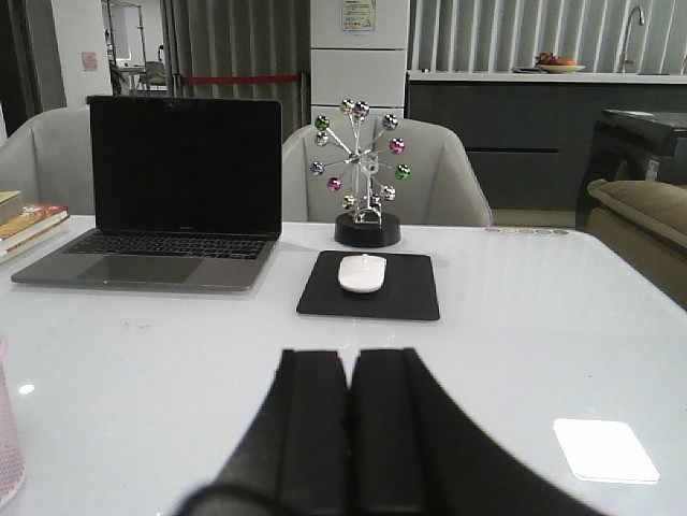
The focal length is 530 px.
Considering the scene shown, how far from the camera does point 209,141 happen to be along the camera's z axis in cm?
80.9

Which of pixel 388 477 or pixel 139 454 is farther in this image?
pixel 139 454

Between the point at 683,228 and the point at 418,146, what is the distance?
67.4 cm

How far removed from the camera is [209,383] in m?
0.468

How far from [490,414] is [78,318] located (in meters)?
0.435

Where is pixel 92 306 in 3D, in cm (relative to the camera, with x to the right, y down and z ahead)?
(-28.2, 7.0, 60.6)

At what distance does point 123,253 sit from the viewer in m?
0.740

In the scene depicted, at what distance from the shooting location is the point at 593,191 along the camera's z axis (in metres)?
1.612

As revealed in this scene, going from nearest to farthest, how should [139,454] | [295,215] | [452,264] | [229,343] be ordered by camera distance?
[139,454] < [229,343] < [452,264] < [295,215]

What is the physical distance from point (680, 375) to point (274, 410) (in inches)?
20.06

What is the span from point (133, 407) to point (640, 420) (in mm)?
408

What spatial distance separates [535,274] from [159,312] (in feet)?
1.562

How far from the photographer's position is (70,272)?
0.677 meters

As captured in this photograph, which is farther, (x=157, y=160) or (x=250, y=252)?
(x=157, y=160)

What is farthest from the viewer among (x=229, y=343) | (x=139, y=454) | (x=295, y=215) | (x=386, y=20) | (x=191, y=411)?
(x=386, y=20)

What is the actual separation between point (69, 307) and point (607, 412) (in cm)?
55.4

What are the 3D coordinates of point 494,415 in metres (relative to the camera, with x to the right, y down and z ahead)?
(0.124, 0.137, 0.429)

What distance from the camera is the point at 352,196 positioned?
850 millimetres

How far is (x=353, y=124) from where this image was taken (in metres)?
0.786

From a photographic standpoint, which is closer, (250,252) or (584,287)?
(584,287)

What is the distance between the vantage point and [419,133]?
1036 mm

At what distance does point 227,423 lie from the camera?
1.375 feet

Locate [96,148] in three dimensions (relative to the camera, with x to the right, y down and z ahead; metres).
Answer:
(-0.377, -0.149, 0.823)
